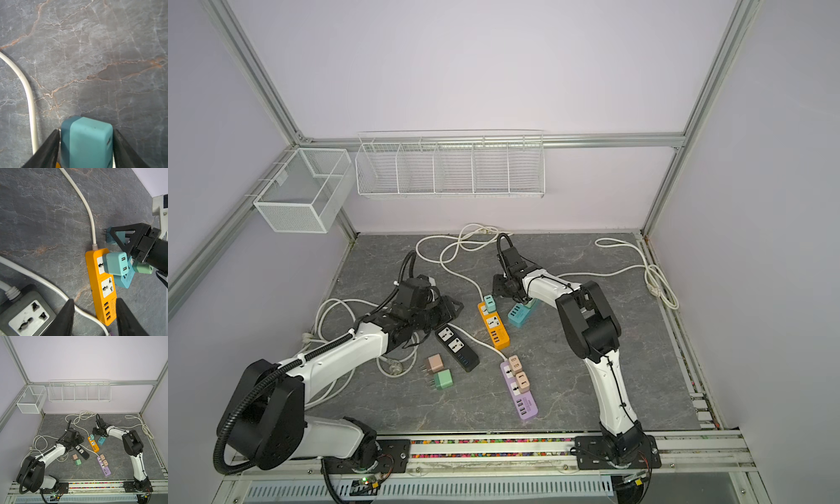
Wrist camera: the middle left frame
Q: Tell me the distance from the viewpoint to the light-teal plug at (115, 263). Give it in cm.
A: Maybe 17.4 centimeters.
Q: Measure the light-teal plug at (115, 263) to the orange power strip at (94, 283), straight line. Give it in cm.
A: It comes to 6.4 centimeters.
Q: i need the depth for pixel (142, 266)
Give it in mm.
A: Close to 242 millimeters.
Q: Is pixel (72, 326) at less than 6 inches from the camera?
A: yes
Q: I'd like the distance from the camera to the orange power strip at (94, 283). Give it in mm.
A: The camera is 205 millimeters from the orange power strip at (94, 283).
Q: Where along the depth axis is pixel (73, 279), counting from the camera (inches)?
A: Looks like 7.9 inches.
